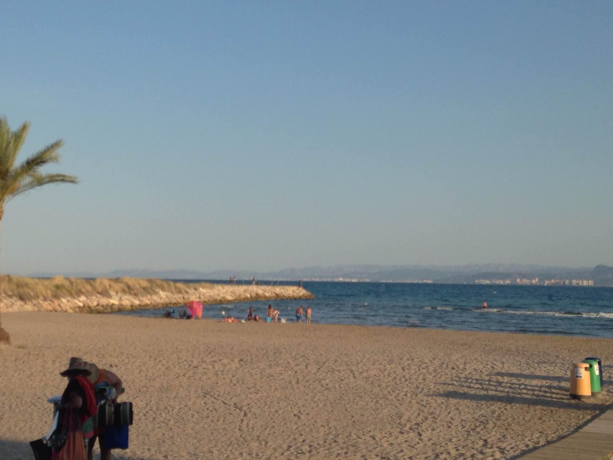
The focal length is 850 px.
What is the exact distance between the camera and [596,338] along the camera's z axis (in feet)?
115

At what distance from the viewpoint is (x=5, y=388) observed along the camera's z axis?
1677cm

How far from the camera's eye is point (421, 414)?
15126 mm

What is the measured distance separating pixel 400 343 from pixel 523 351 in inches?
185

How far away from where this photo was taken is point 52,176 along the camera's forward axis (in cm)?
2366

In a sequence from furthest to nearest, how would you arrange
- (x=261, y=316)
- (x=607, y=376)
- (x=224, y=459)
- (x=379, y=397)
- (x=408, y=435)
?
(x=261, y=316), (x=607, y=376), (x=379, y=397), (x=408, y=435), (x=224, y=459)

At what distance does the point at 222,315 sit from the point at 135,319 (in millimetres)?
18326

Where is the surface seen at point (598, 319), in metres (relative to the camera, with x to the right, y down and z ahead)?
(19.27, 5.94, 58.33)

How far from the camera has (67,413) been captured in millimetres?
7320

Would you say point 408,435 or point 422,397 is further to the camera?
point 422,397

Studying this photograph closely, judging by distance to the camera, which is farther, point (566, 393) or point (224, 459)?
point (566, 393)

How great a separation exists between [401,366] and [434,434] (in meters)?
10.2

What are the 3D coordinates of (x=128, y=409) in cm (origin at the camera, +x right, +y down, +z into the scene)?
(-164, 166, 780)

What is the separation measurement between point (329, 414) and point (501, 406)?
136 inches

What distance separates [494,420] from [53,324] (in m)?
25.2

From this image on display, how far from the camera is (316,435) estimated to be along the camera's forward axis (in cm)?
1283

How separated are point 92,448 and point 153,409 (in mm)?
7310

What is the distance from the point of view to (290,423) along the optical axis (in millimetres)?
13790

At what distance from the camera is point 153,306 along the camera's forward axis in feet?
226

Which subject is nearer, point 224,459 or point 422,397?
point 224,459

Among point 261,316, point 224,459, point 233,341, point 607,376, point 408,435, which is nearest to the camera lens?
point 224,459

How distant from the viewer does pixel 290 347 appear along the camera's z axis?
28102mm

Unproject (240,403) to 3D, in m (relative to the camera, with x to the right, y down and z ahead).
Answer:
(-1.24, 3.23, 15.88)
